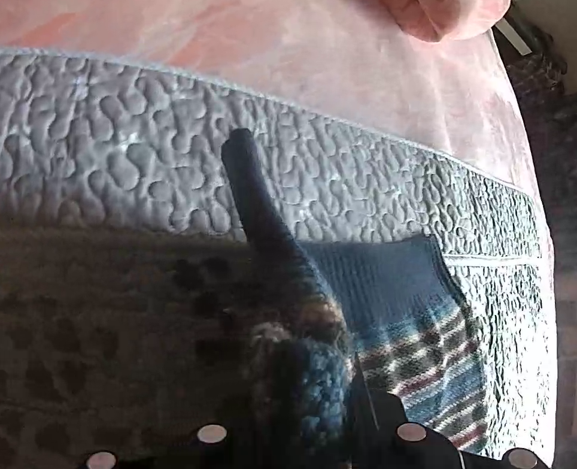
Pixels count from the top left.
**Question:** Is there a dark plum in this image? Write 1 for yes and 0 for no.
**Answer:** 0

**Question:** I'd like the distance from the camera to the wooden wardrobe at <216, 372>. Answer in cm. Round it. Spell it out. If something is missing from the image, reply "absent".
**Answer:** absent

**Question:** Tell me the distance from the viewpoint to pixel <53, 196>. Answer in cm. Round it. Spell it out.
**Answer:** twenty-two centimetres

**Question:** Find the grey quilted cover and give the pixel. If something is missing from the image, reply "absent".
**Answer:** <41, 148>

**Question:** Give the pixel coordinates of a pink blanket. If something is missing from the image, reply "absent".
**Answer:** <203, 11>

